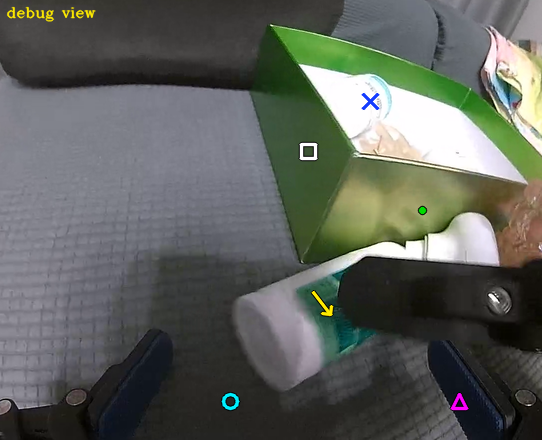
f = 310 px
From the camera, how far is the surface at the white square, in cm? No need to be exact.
Around 15 cm
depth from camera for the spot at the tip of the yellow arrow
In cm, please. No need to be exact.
Around 10 cm
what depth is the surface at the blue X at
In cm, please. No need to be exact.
Around 23 cm
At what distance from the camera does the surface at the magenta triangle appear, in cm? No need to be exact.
Around 7 cm
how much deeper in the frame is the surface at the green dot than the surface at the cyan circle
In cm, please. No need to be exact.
Around 4 cm
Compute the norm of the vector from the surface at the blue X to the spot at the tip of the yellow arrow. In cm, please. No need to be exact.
Around 19 cm
